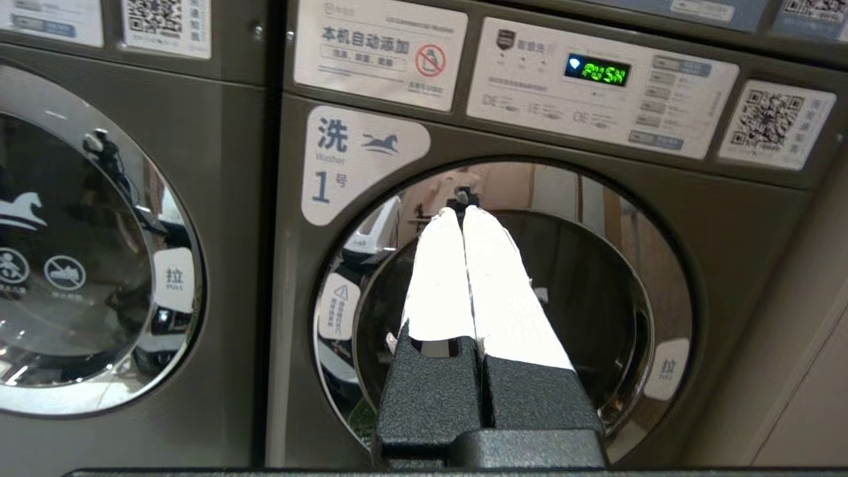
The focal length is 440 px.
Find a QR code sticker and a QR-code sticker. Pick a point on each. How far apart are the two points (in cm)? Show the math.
QR code sticker: at (160, 25), depth ≈ 50.1 cm
QR-code sticker: at (782, 111), depth ≈ 48.8 cm
Difference in the image plane ≈ 72.2 cm
Depth difference = 50.1 − 48.8 = 1.3 cm
Distance = √(difference in the image plane² + depth difference²) = √(72.2² + 1.3²) = 72.2 cm
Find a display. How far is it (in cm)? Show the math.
Pixel: (590, 68)
Opposite edges: (566, 64), (627, 76)
Apparent size = √((627 − 566)² + (76 − 64)²) = 62 px
True size ≈ 6.7 cm
Distance from the camera = focal length × true size / apparent size = 440 × 6.7 / 62 = 47.5 cm
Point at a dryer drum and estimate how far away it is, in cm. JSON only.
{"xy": [605, 270], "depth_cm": 57.3}
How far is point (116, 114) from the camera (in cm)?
53.8
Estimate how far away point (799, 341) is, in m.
0.59
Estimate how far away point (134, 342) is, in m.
0.65
